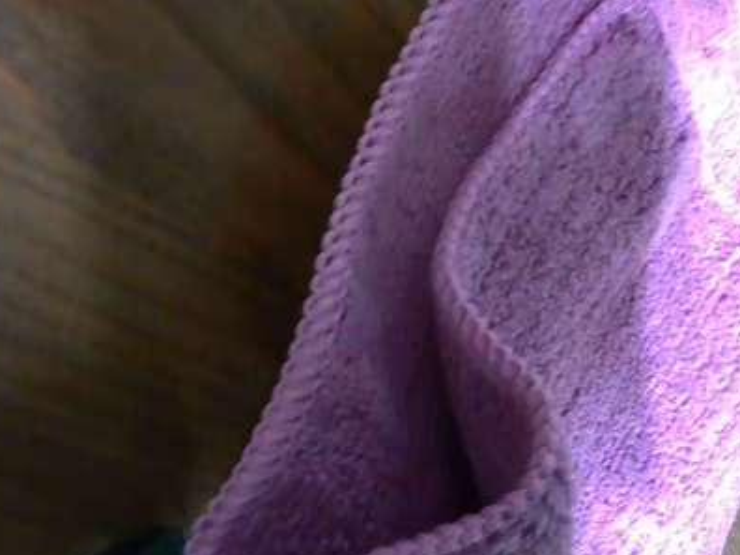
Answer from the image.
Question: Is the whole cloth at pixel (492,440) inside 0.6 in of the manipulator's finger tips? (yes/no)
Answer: no

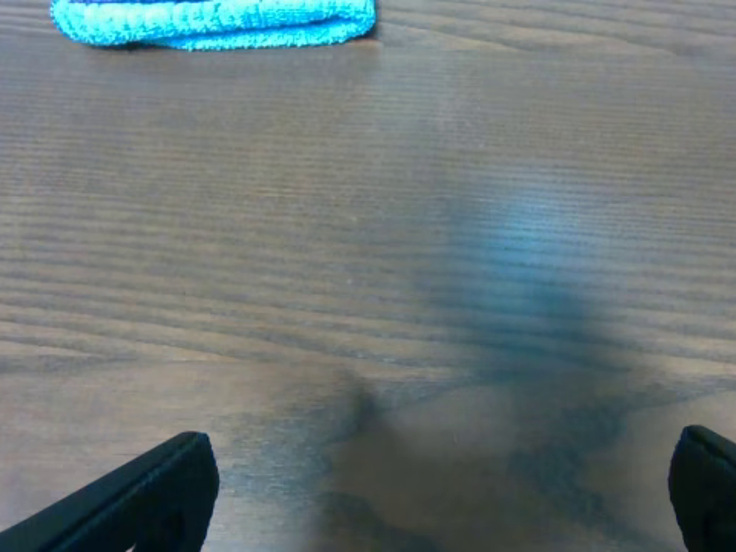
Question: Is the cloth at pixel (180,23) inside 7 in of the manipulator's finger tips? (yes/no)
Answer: no

